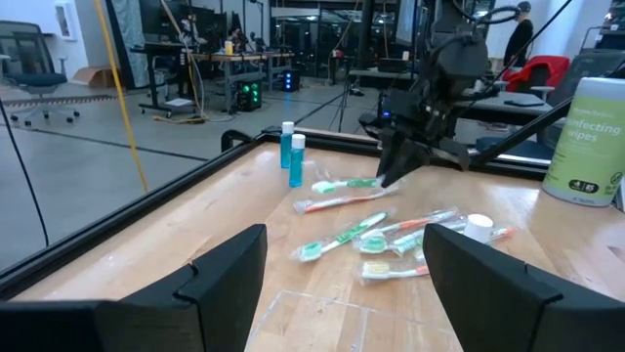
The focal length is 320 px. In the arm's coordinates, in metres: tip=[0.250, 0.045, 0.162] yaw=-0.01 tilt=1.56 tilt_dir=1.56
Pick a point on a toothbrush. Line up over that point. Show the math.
Toothbrush: at (311, 250)
Going straight down, the gripper lands: below the image
Offset right in the image: about -0.006 m
Offset up in the image: about 0.243 m
Image right, in the arm's axes = (cos(yaw), sin(yaw)) = (cos(-0.01), sin(-0.01)) = (1.000, -0.010)
Image up, in the arm's axes = (-sin(yaw), cos(yaw)) = (0.010, 1.000)
Move = offset right * image right + offset up * image up = -0.006 * (1.000, -0.010) + 0.243 * (0.010, 1.000) = (-0.004, 0.243) m
Goal = tip + move = (0.250, 0.045) + (-0.004, 0.243) = (0.246, 0.288) m
Length of the move = sqrt((-0.004)^2 + 0.243^2) = 0.243 m
Lined up already (within 0.02 m)? 0.243 >= 0.02, so no
